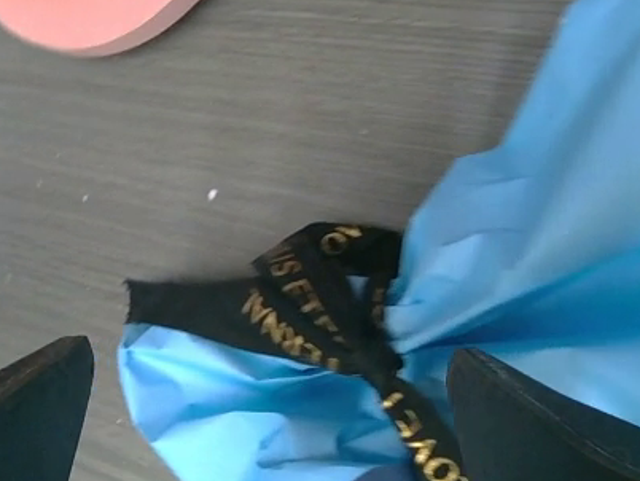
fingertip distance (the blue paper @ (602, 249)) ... 9.1 centimeters.
